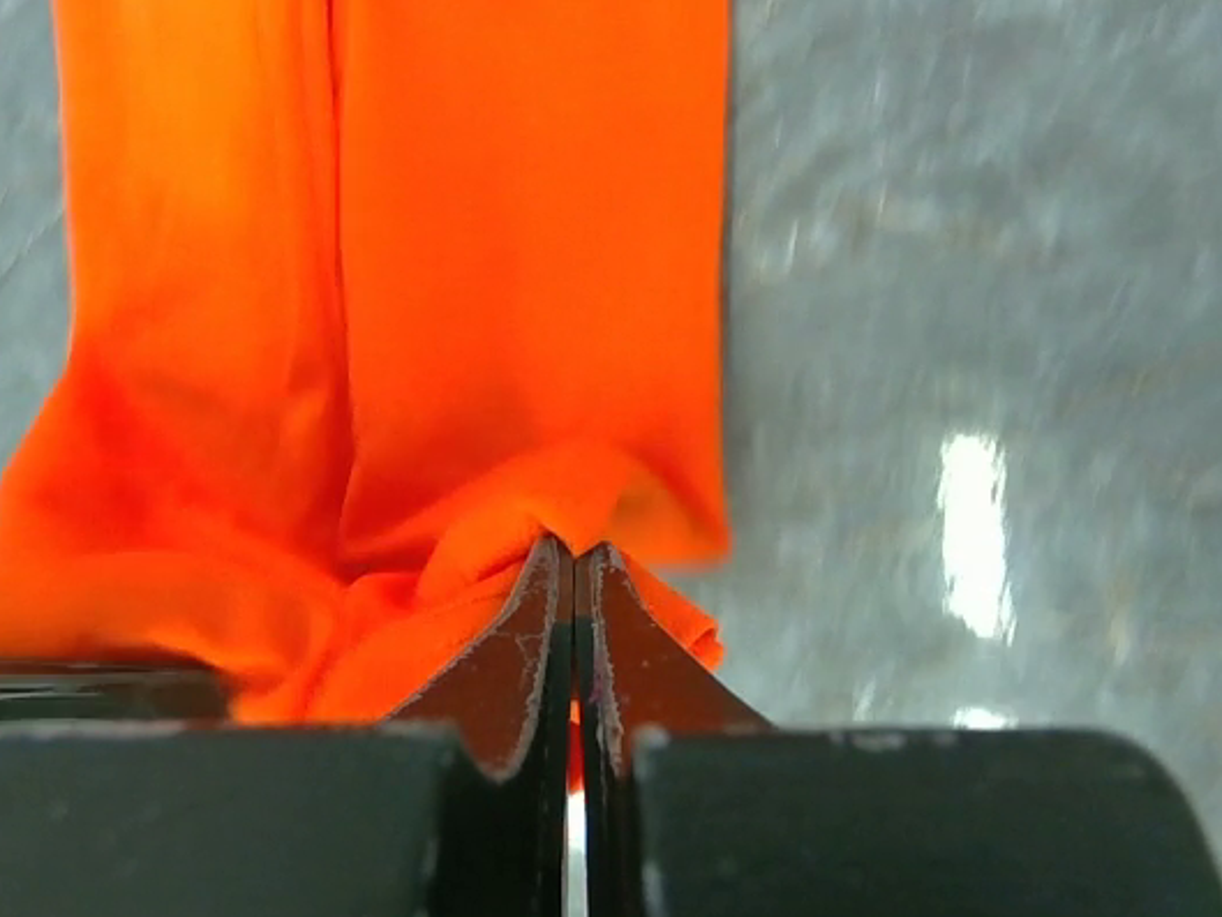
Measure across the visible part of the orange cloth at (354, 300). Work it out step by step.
True size ≈ 19.3 cm
Edges: (75, 300), (717, 300)
Apparent size = 717 - 75 = 642 px
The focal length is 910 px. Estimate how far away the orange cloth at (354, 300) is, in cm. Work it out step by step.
Depth = focal length · true size / apparent size = 910 · 19.3 / 642 = 27.4 cm
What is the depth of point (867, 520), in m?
0.245
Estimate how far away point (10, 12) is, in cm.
29.8
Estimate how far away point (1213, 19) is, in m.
0.219
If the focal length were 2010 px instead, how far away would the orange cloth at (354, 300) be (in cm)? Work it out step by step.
Depth = focal length · true size / apparent size = 2010 · 19.3 / 642 = 60.4 cm
